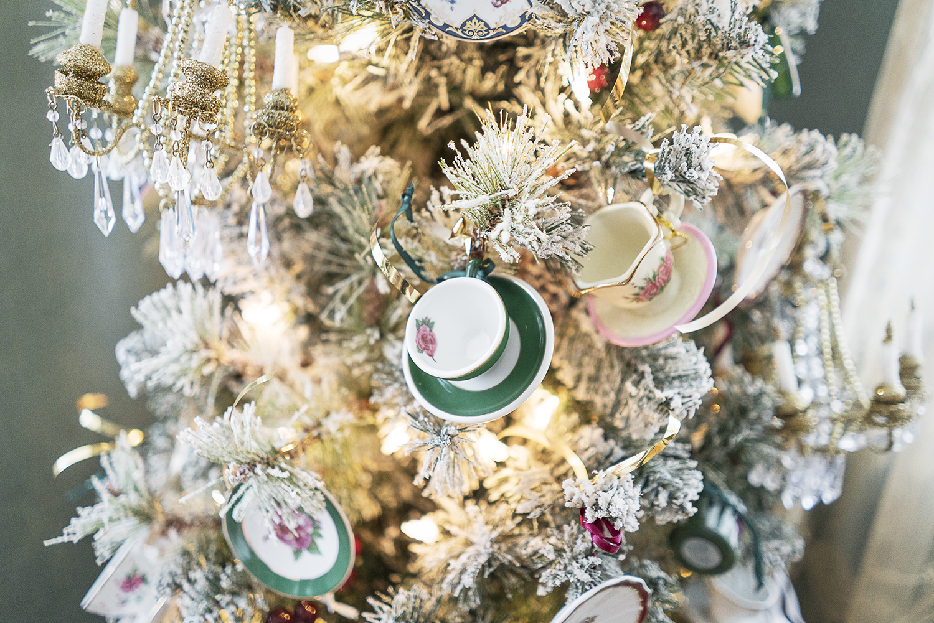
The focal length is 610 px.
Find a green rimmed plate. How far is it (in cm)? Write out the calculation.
Position in the image: (515, 382)
Opposite edges: (438, 416), (548, 311)
Apparent size = sqrt((548 - 438)^2 + (416 - 311)^2) = 152 px
Real size ≈ 7.4 cm
Distance from the camera = focal length * real size / apparent size = 610 * 7.4 / 152 = 29.7 cm
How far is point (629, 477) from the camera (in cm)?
29.7
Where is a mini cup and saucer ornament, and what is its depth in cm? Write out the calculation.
Position in the image: (477, 345)
Opposite edges: (427, 410), (526, 283)
Apparent size = sqrt((526 - 427)^2 + (410 - 283)^2) = 161 px
Real size ≈ 7.8 cm
Distance from the camera = focal length * real size / apparent size = 610 * 7.8 / 161 = 29.6 cm
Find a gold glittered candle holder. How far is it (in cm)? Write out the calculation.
Position in the image: (82, 74)
Opposite edges: (74, 45), (91, 106)
Apparent size = sqrt((91 - 74)^2 + (106 - 45)^2) = 63 px
Real size ≈ 2.8 cm
Distance from the camera = focal length * real size / apparent size = 610 * 2.8 / 63 = 27.1 cm
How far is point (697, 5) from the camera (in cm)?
31.2
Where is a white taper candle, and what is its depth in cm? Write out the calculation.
Position in the image: (283, 57)
Opposite edges: (280, 88), (287, 26)
Apparent size = sqrt((287 - 280)^2 + (88 - 26)^2) = 62 px
Real size ≈ 3.0 cm
Distance from the camera = focal length * real size / apparent size = 610 * 3.0 / 62 = 29.5 cm
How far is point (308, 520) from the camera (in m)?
0.35
